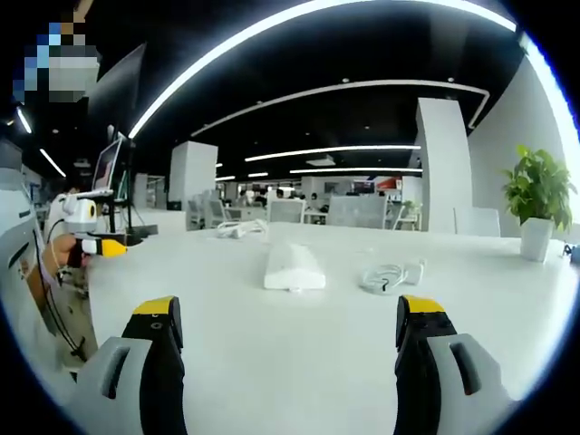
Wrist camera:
Q: The spot at pixel (214, 303) vs the spot at pixel (384, 79): is the first one nearer the camera?
1) No
2) Yes
A: 2
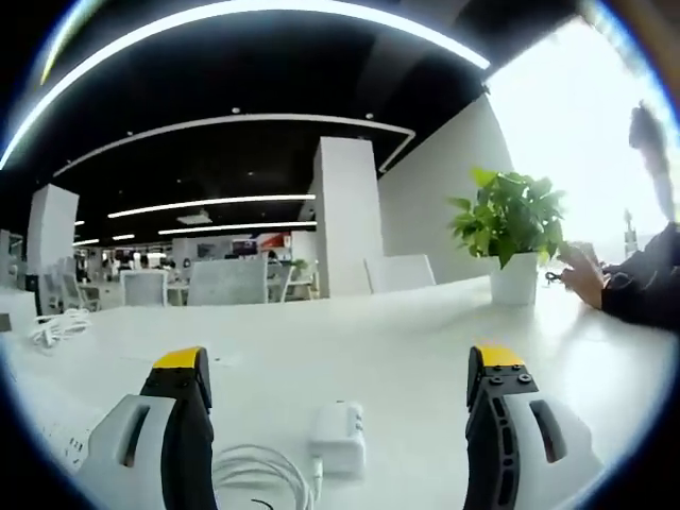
Q: The spot at pixel (397, 427) vs the spot at pixel (388, 402): is the first one nearer the camera?
1) No
2) Yes
A: 2
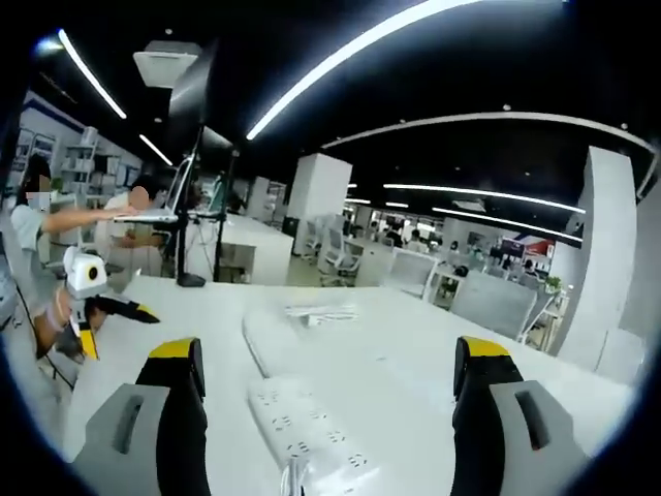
Q: The spot at pixel (227, 255) vs the spot at pixel (263, 374): is the first one nearer the camera?
1) Yes
2) No
A: 2
